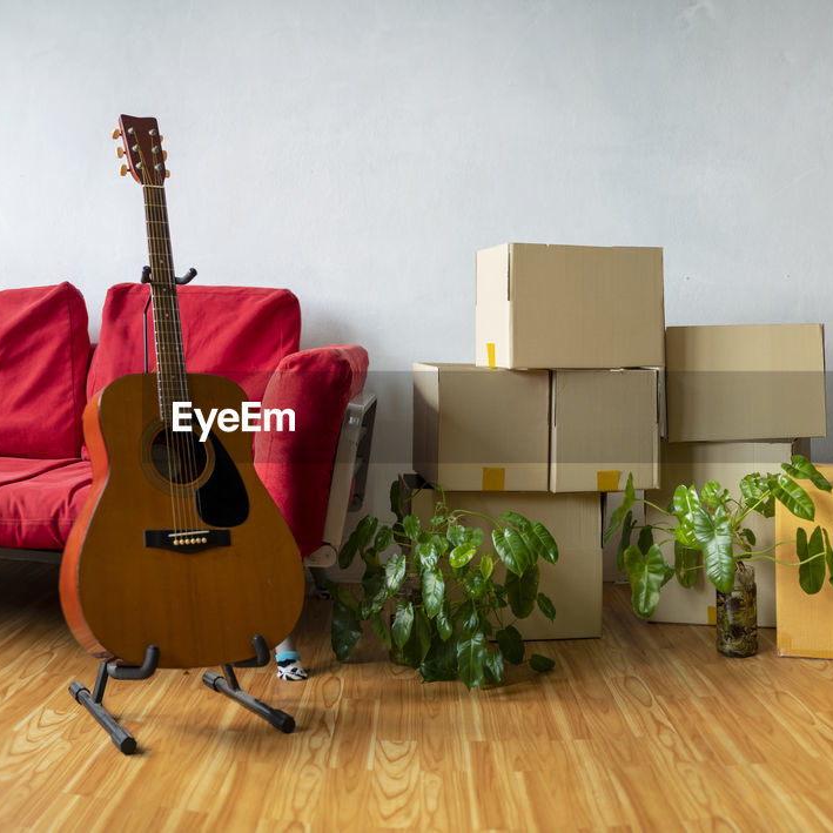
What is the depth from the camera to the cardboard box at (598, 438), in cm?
205.1
